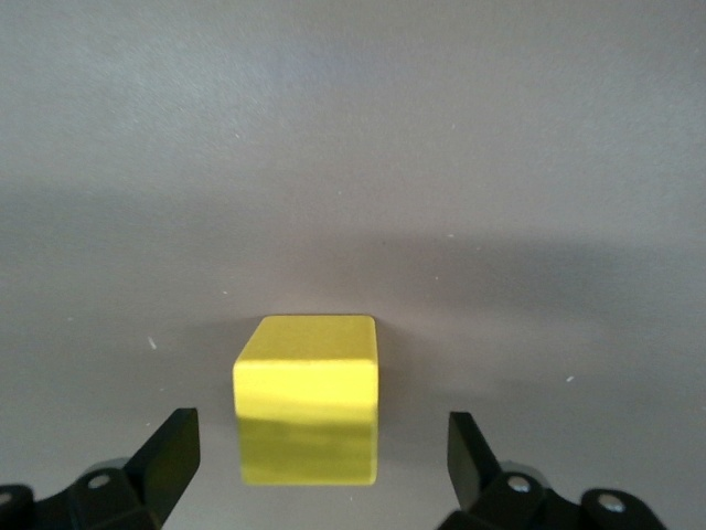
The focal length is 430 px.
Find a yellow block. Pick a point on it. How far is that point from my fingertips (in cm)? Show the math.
Where the fingertips would meet: pixel (327, 422), depth: about 16.4 cm
Yellow block: pixel (308, 414), depth: about 14.8 cm
Forward = object depth - fingertip depth = 14.8 - 16.4 = -1.6 cm
Right of the fingertips: about -0.6 cm
Down from the fingertips: about -0.9 cm
Distance = sqrt(forward^2 + right^2 + down^2) = sqrt((-1.6)^2 + (-0.6)^2 + (-0.9)^2) = 1.9 cm
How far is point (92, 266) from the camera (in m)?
0.19
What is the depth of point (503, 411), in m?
0.20
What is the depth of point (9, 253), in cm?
18.9
